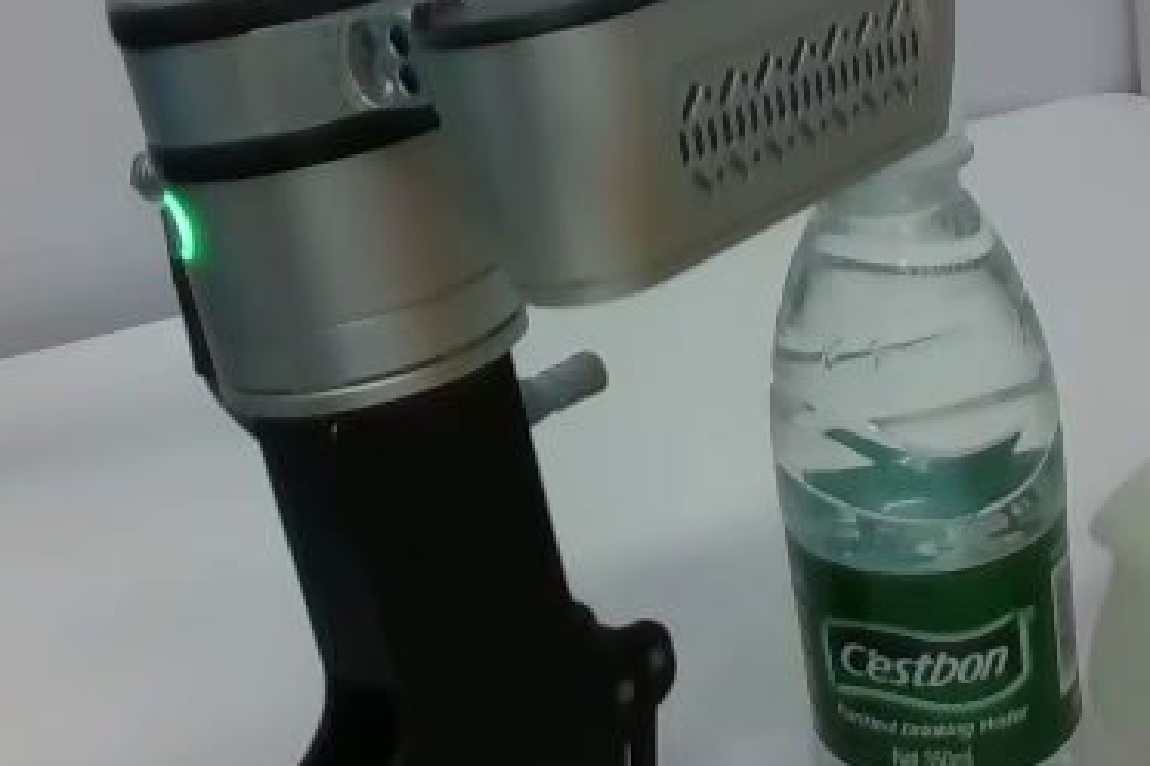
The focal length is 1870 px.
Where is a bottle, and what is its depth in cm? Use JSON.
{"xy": [916, 443], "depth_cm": 36.5}
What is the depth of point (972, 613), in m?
0.374
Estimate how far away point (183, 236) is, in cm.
30.4
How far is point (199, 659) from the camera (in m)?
0.543
